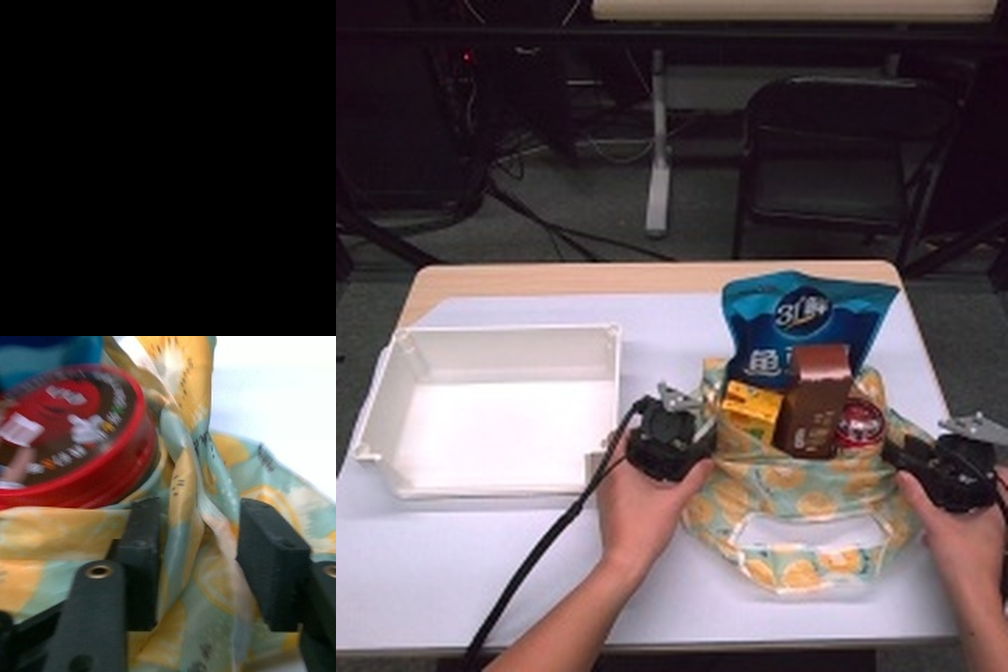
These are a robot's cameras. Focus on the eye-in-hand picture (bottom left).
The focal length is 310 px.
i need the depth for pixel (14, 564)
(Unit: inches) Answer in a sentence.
The estimated depth of pixel (14, 564) from the camera is 3.1 in.
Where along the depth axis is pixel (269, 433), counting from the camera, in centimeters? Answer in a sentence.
The depth of pixel (269, 433) is 19.0 cm.
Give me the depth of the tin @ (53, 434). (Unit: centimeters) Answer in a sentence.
The camera is separated from the tin @ (53, 434) by 9.5 cm.
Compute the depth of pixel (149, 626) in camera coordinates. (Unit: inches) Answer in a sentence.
The depth of pixel (149, 626) is 2.9 in.
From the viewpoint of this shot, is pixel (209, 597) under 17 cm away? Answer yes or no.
Yes.
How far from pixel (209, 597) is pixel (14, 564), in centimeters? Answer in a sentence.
The Euclidean distance from pixel (14, 564) to pixel (209, 597) measures 5.7 cm.
